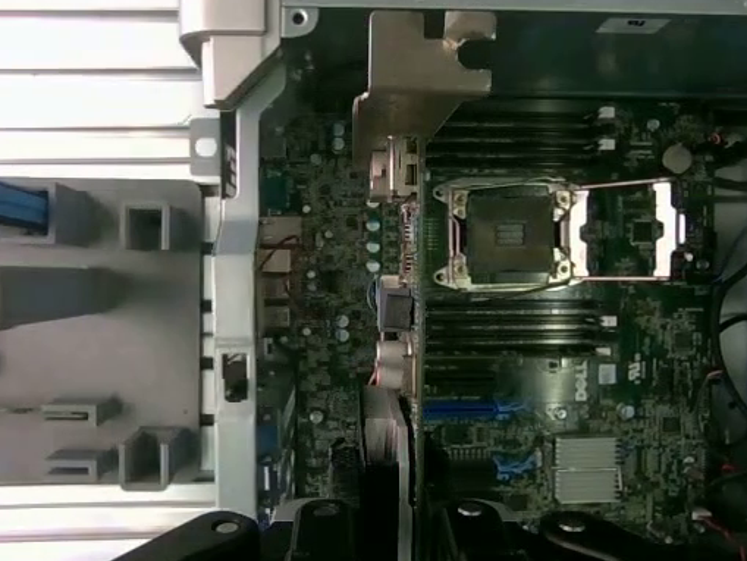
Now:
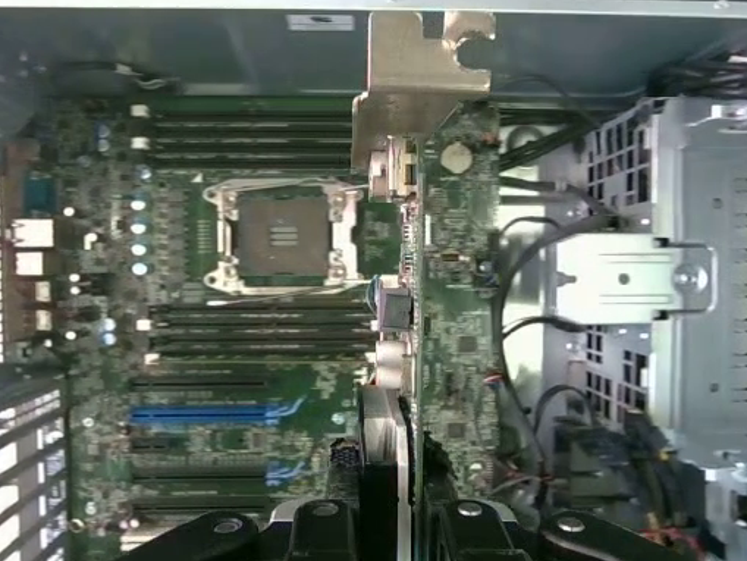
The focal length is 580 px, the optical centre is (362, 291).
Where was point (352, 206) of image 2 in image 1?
[583, 205]
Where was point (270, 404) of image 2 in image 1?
[496, 399]
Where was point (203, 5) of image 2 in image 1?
[569, 8]
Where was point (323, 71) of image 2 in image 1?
[574, 73]
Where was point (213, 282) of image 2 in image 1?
[441, 279]
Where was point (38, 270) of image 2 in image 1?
[288, 267]
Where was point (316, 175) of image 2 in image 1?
[544, 174]
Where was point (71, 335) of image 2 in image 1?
[307, 331]
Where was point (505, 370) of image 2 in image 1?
[723, 365]
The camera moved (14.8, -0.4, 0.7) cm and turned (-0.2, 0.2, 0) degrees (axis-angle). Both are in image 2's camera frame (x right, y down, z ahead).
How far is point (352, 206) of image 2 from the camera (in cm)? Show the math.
Same point in image 1: (583, 205)
Lens distortion: small
Corrected for the turn = (583, 205) rotated by (0.2, -0.2, 0) degrees = (581, 203)
Shift in x = 581 - 352 = 229 px
Pixels from centre = 581 - 362 = 219 px
Depth = (focal length * move right - pixels from centre * move ahead) / shift = (580 * 14.8 - 219 * 0.7) / 229 = (8584 - 153.3) / 229 = 8430.7 / 229 = 36.8 cm
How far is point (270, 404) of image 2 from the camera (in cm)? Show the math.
Same point in image 1: (496, 399)
Lens distortion: small
Corrected for the turn = (496, 399) rotated by (0.2, -0.2, 0) degrees = (494, 397)
Shift in x = 494 - 270 = 224 px
Pixels from centre = 494 - 362 = 132 px
Depth = (focal length * move right - pixels from centre * move ahead) / shift = (580 * 14.8 - 132 * 0.7) / 224 = (8584 - 92.4) / 224 = 8491.6 / 224 = 37.9 cm
